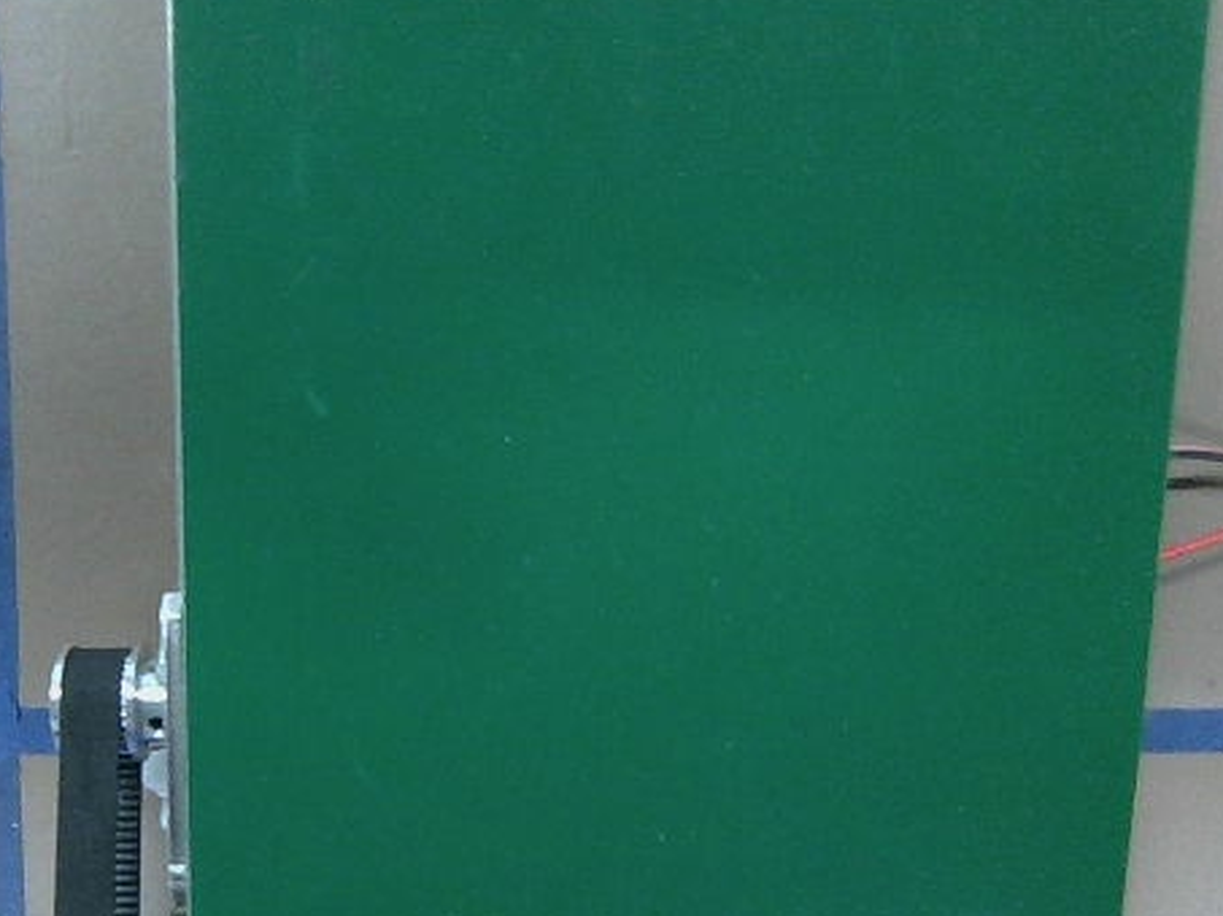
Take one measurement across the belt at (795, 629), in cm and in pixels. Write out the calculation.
Real size ≈ 14.8 cm
Opposite edges: (187, 629), (1148, 629)
Apparent size = 1148 - 187 = 961 px
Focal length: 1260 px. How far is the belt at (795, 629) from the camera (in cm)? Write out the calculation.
Depth = focal length · real size / apparent size = 1260 · 14.8 / 961 = 19.4 cm
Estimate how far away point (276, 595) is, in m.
0.188
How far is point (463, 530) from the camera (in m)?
0.188
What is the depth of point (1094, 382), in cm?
18.9
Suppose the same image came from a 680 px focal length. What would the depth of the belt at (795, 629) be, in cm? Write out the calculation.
Depth = focal length · real size / apparent size = 680 · 14.8 / 961 = 10.5 cm
